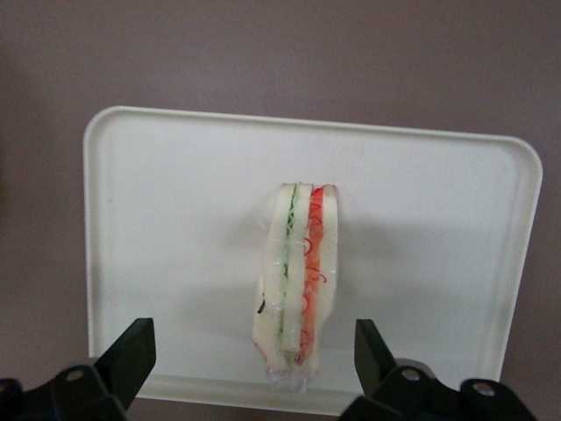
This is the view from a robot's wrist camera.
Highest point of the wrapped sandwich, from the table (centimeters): 7.6
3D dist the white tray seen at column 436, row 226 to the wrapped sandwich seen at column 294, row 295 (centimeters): 14.3
